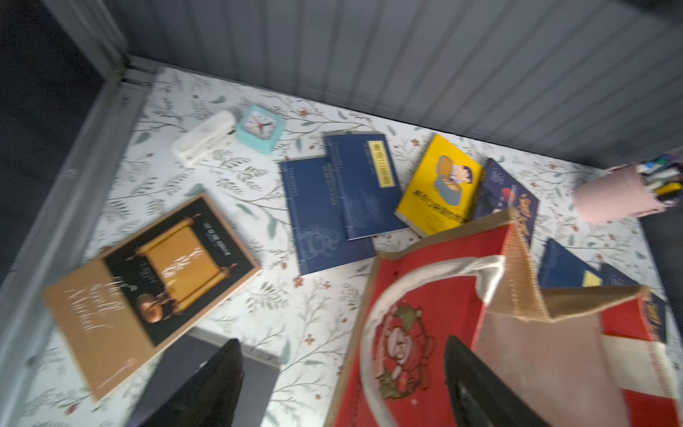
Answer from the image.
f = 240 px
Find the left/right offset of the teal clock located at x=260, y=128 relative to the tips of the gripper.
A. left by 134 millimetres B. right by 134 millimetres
A. left by 134 millimetres
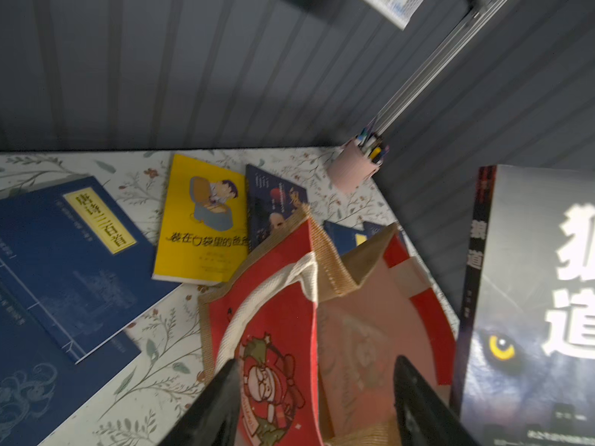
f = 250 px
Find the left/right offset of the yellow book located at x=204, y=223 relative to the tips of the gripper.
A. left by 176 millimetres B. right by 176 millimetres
A. left by 176 millimetres
